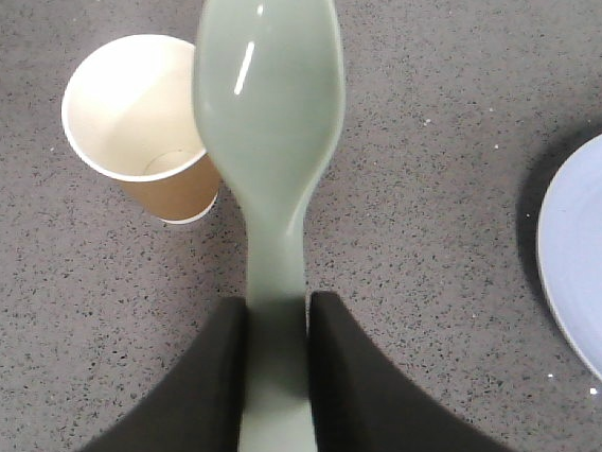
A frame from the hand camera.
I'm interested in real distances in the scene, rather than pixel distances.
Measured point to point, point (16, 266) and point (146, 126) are 144 millimeters apart.
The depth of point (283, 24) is 137 millimeters.
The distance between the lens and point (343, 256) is 388 millimeters.
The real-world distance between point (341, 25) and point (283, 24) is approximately 335 millimeters.
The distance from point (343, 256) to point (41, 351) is 219 millimeters.
